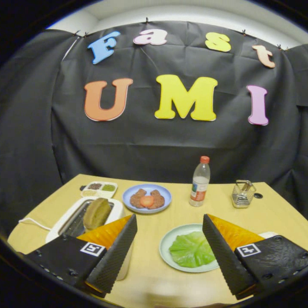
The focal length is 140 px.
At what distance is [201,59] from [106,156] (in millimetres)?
914

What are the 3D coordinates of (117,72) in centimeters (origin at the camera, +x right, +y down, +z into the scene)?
(-25.4, -58.3, 70.4)

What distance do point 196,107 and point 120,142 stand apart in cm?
49.9

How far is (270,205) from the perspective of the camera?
41.7cm

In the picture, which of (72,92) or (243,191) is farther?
(72,92)

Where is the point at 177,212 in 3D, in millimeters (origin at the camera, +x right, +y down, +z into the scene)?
(82, 252, 470)

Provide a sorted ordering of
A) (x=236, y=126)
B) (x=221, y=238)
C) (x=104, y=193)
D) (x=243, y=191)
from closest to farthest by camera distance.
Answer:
1. (x=221, y=238)
2. (x=243, y=191)
3. (x=104, y=193)
4. (x=236, y=126)

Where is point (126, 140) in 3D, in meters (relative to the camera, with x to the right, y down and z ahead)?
(-0.160, -0.087, 0.794)

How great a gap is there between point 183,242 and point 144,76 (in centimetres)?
91.5

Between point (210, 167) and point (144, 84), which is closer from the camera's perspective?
point (144, 84)

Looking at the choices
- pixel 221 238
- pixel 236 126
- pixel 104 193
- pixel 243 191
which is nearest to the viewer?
pixel 221 238

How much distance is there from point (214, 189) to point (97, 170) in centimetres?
71.0

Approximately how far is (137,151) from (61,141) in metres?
0.564

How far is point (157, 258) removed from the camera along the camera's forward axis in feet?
0.835

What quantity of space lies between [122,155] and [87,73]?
0.709m

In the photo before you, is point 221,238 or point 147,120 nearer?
point 221,238

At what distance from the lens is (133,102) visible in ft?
2.444

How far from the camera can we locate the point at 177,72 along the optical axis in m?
0.676

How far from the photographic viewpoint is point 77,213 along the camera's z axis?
24.4cm

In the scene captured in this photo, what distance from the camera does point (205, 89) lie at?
687 millimetres

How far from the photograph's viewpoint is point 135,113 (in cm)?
75.9

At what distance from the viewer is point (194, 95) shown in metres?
0.708

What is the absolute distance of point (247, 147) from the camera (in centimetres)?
73.8
